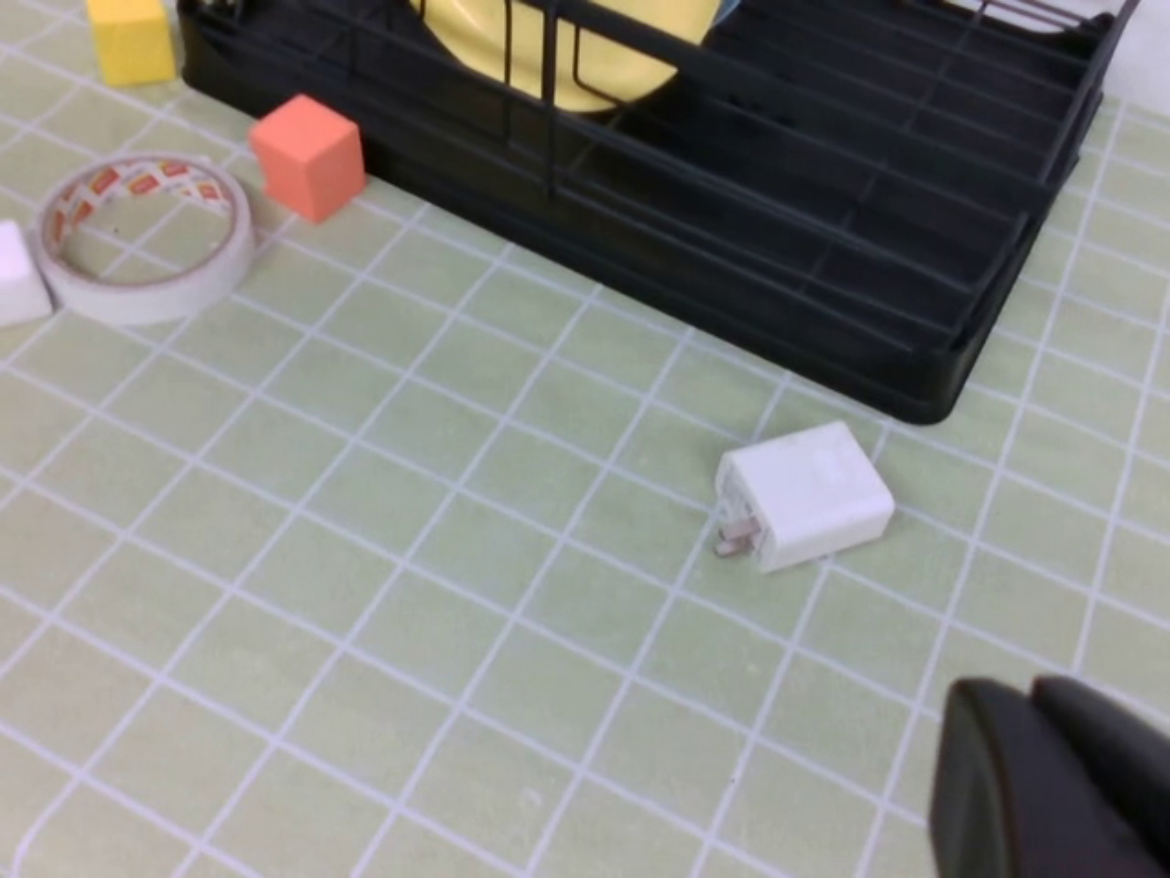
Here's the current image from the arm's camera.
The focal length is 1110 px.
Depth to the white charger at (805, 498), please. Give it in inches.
Depth: 17.2in.
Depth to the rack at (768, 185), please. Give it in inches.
Depth: 21.8in.
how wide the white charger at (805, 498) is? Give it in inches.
About 2.7in.
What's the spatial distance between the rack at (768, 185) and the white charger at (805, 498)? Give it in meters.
Around 0.191m, point to point.
